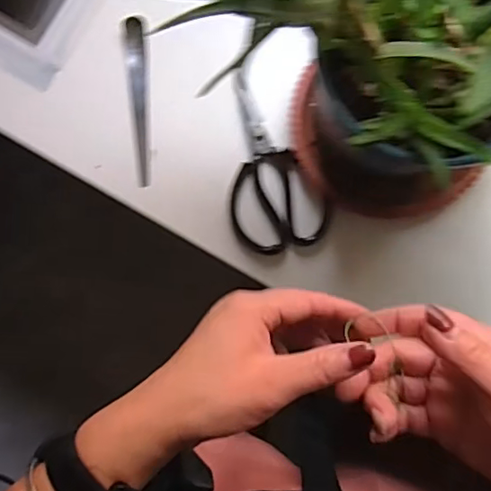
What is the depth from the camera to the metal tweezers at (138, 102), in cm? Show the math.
Edge pixels: (132, 15), (142, 187)
True size parallel to the image plane: about 17.9 cm
Apparent size = sqrt((142 - 132)^2 + (187 - 15)^2) = 172 px
Focal length: about 550 px
Depth = focal length * true size / apparent size = 550 * 17.9 / 172 = 57.2 cm
